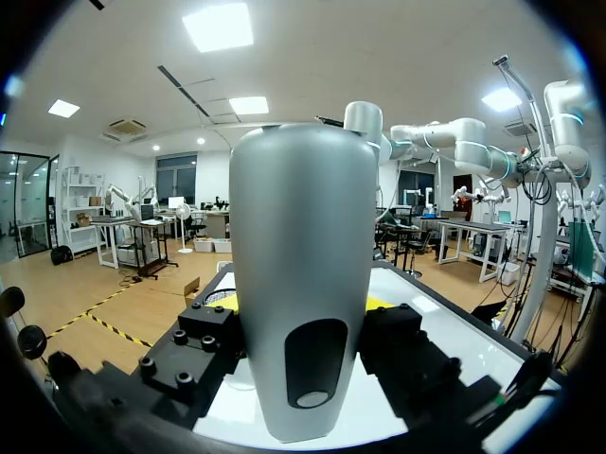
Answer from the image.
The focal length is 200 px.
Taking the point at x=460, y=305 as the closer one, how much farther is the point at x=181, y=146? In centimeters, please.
About 289 centimeters further away.

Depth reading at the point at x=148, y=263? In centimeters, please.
It's roughly 224 centimeters from the lens.

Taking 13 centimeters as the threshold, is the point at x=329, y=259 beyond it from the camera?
Nope

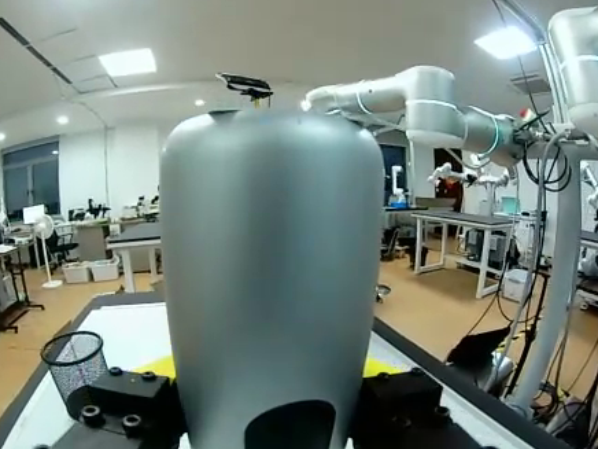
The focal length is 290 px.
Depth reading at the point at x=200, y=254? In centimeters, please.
It's roughly 6 centimeters from the lens.

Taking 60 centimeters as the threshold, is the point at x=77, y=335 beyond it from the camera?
Nope

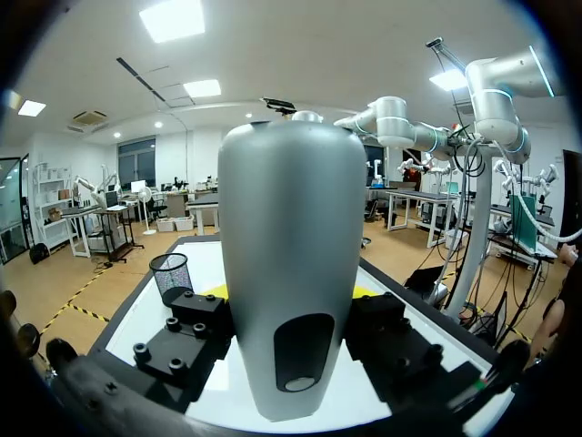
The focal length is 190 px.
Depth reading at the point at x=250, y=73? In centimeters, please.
It's roughly 233 centimeters from the lens.

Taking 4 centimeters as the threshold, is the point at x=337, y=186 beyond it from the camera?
Yep

